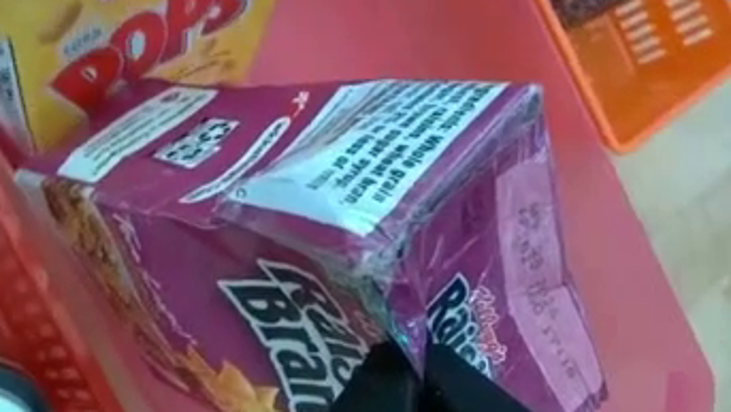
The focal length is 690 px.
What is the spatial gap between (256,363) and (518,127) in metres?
0.062

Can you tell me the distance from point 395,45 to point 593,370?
0.659 ft

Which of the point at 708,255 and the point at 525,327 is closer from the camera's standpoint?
the point at 525,327

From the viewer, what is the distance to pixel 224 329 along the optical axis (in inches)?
4.90

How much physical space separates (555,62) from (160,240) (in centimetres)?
18.3

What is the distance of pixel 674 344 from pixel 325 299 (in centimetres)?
22.1

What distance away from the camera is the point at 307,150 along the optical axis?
11.5 centimetres

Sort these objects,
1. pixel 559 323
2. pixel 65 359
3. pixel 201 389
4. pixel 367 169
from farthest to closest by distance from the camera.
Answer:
1. pixel 65 359
2. pixel 201 389
3. pixel 559 323
4. pixel 367 169

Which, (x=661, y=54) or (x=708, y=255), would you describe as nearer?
(x=661, y=54)

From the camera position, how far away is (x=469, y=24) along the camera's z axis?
0.918 ft

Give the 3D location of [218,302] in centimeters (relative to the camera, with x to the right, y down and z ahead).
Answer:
(-2.6, 1.7, 12.0)

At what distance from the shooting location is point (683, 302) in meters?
0.367

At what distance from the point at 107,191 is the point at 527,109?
8.0cm

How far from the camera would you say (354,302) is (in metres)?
0.092

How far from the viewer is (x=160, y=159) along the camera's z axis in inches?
5.34

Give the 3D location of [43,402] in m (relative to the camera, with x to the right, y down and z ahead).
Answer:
(-0.076, 0.046, 0.159)

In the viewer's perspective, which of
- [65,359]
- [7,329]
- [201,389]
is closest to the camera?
[201,389]

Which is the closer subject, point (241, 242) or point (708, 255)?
point (241, 242)

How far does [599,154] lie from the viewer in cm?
26.1

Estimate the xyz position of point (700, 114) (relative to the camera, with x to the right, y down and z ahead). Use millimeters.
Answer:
(187, -51, 394)

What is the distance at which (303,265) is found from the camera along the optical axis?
9.6cm

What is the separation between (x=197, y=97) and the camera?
15.4 centimetres
